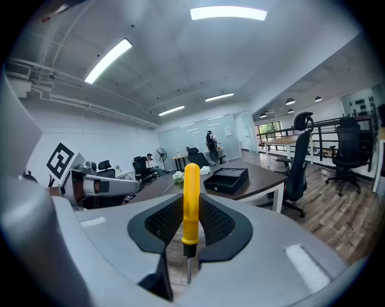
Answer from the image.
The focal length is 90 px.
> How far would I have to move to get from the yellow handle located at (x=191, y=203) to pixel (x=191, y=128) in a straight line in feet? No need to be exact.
about 16 feet
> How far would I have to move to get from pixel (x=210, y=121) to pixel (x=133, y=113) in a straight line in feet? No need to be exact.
about 12 feet
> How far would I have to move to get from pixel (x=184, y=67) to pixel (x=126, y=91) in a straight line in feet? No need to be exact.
about 8 feet
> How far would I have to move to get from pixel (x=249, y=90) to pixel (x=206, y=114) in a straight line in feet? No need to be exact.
about 8 feet
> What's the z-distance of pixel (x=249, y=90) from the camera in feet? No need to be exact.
about 11 feet
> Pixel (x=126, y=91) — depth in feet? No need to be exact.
about 9 feet
